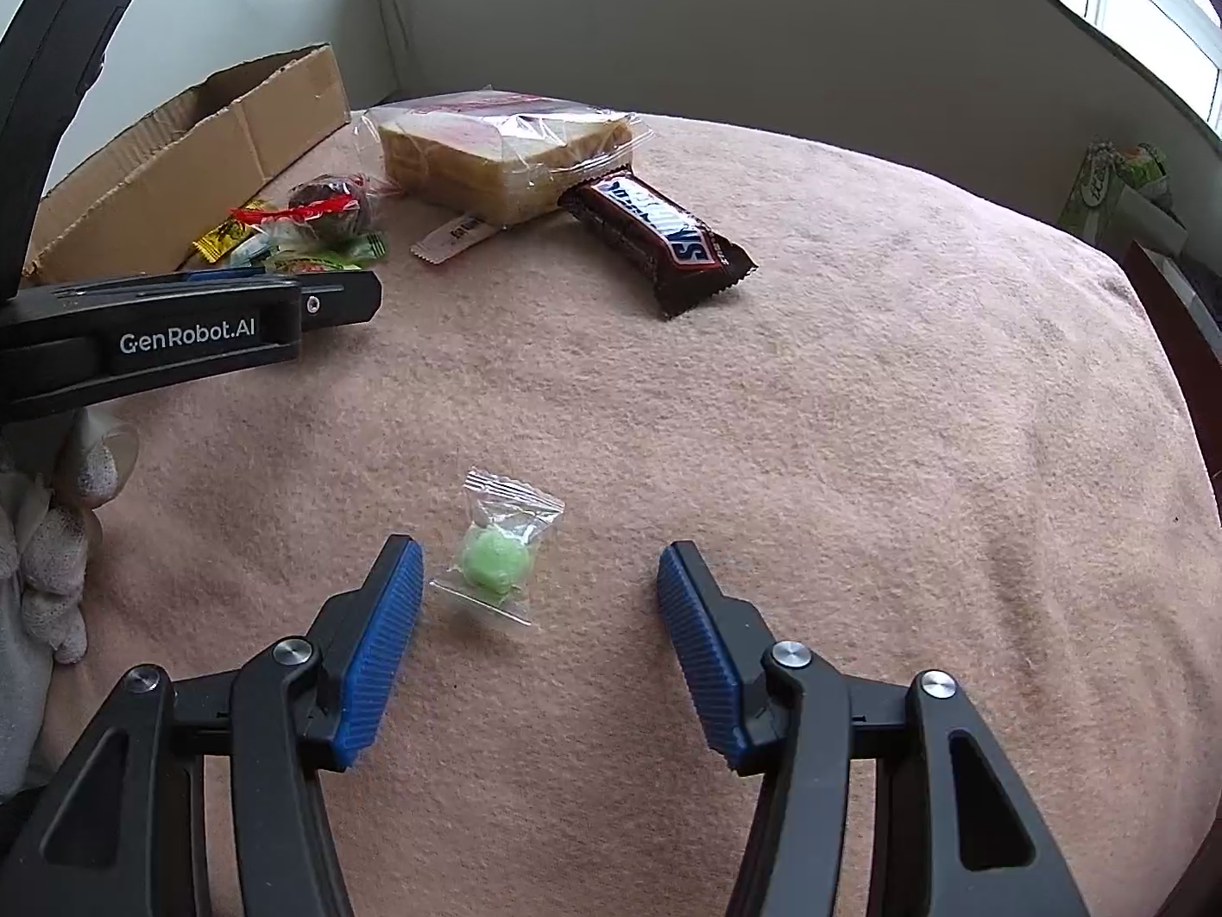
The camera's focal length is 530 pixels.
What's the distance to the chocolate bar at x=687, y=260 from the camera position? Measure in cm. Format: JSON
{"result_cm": 17.7}
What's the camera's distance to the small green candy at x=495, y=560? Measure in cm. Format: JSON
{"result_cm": 11.8}
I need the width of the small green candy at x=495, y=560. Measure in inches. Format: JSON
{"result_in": 0.6}
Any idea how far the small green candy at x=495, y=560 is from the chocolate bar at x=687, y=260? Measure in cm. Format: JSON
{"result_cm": 12.3}
